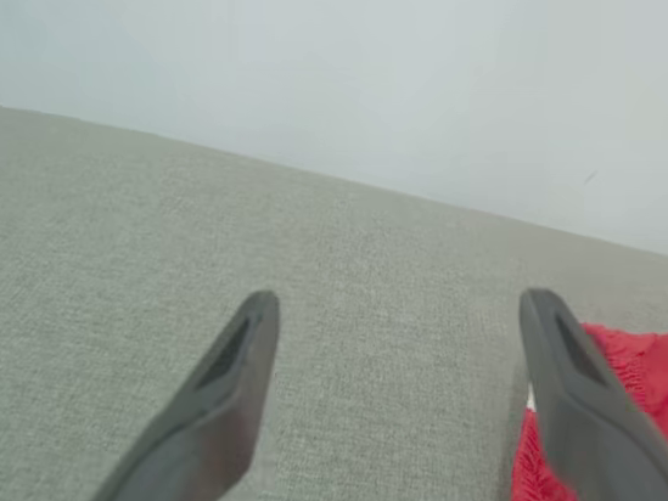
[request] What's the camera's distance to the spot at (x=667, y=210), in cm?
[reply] 62.4 cm
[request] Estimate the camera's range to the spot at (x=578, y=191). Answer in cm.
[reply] 62.6 cm
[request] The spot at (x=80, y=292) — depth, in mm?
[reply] 282 mm
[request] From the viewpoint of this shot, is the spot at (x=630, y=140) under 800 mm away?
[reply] yes
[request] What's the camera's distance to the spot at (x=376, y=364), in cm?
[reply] 26.9 cm
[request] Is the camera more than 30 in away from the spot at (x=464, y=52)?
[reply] no
